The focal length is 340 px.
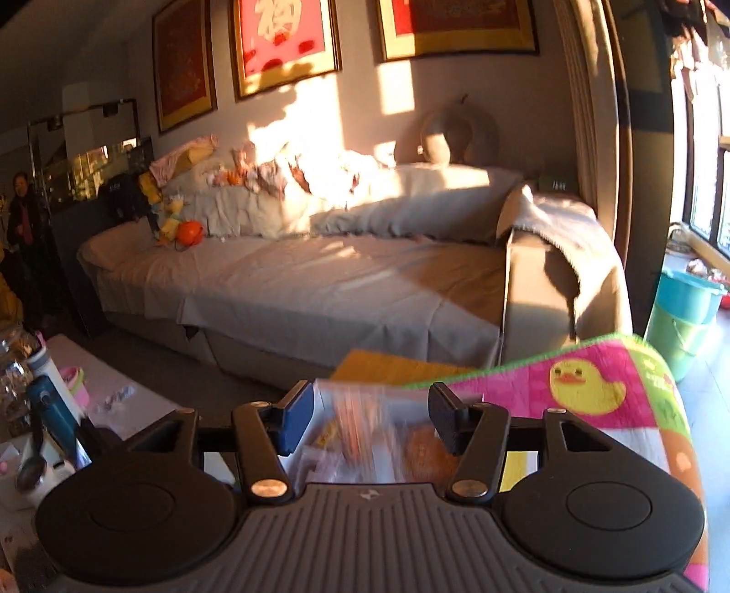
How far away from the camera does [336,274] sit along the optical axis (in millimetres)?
1033

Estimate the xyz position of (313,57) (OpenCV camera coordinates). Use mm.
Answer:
(-286, -1248, 1347)

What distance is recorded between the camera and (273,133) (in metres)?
1.643

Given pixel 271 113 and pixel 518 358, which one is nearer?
pixel 518 358

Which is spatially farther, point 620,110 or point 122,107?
point 122,107

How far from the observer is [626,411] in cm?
34.8

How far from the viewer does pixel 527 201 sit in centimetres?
84.7

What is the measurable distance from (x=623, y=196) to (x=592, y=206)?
4.95 inches

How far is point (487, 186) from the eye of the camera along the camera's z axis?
1141mm

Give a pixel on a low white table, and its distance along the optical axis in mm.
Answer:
(114, 402), 636 mm

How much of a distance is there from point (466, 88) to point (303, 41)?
2.864ft

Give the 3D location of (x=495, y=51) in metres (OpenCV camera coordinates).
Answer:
(0.504, -1.034, 1.020)

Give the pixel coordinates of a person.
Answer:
(23,215)

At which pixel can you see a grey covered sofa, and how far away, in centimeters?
(320, 283), 99.6 centimeters

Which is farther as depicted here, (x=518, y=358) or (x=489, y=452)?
(x=518, y=358)

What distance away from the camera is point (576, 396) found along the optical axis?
40.0cm

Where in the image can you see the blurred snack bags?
[424, 452]

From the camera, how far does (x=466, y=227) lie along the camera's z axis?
1.219 meters

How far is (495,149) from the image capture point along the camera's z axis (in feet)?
3.895

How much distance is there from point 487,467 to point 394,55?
63.41 inches

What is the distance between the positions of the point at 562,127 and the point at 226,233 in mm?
1754
